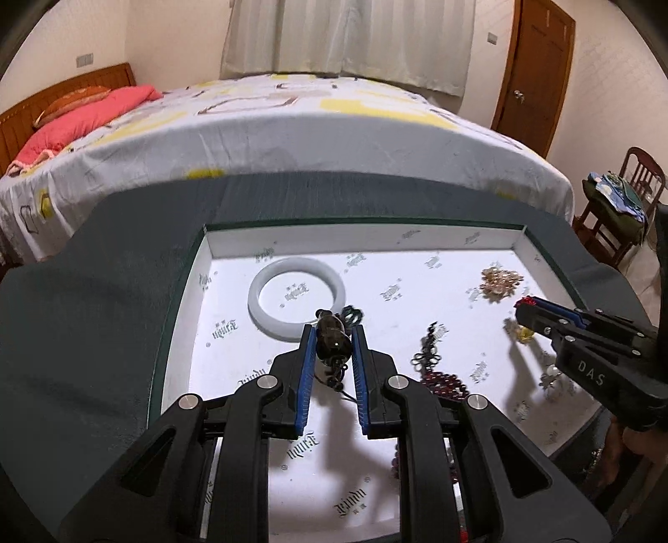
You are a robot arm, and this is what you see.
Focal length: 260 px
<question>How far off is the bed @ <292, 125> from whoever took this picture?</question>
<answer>Roughly 0.357 meters.</answer>
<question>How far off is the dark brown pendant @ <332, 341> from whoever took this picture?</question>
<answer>Roughly 0.117 meters.</answer>
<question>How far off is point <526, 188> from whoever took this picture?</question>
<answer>Roughly 0.418 meters.</answer>
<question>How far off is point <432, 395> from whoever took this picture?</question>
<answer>Roughly 0.070 meters.</answer>
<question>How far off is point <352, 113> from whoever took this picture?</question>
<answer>Roughly 0.362 meters.</answer>
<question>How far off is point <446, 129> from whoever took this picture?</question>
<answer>Roughly 0.367 meters.</answer>
